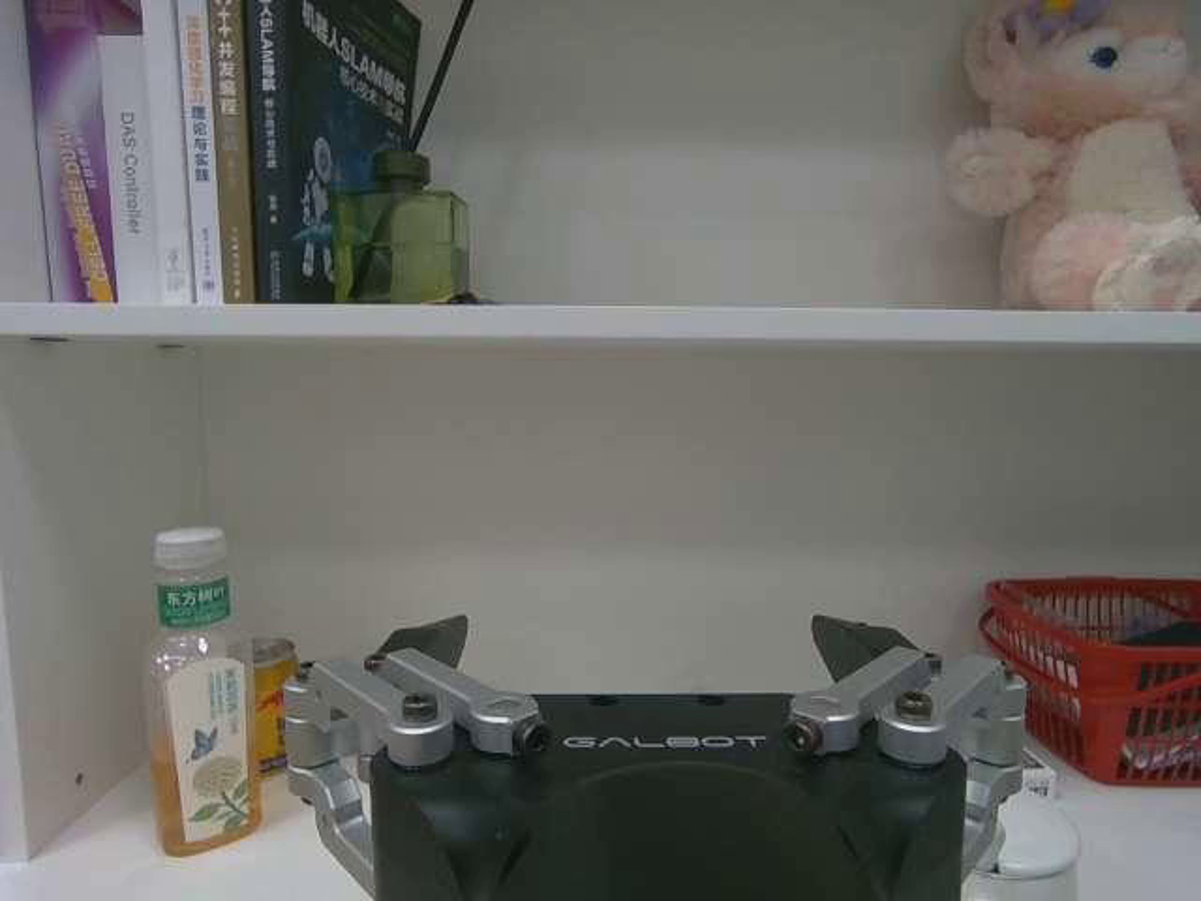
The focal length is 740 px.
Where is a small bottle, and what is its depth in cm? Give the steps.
Pixel: (197, 665)
Endpoints: (190, 530), (208, 849)
Span in the image = √((208 − 190)² + (849 − 530)²) = 320 px
True span ≈ 20.7 cm
Distance = focal length × true span / span in the image = 740 × 20.7 / 320 = 47.9 cm
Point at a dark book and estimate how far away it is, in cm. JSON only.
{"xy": [331, 61], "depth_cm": 50.9}
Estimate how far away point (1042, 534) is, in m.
0.693
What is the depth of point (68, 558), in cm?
49.3
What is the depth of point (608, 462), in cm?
67.6
